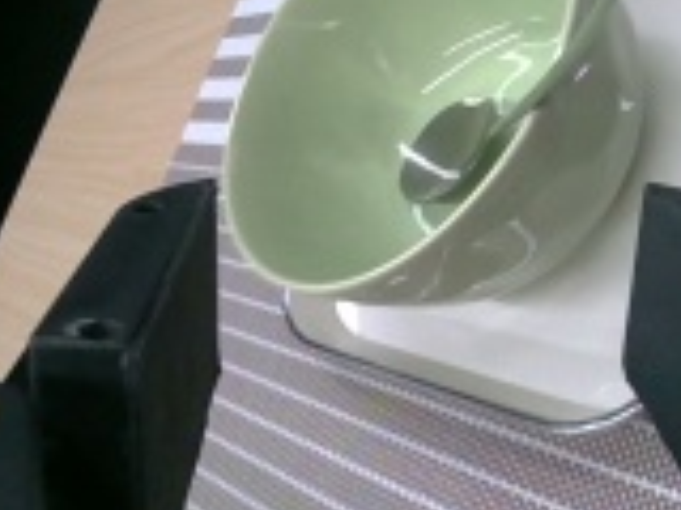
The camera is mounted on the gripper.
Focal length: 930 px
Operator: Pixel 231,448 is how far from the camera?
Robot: Roughly 13.1 inches.
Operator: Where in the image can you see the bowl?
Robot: 423,108
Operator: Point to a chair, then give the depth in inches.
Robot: Not found.
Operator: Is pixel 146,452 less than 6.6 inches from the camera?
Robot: Yes.
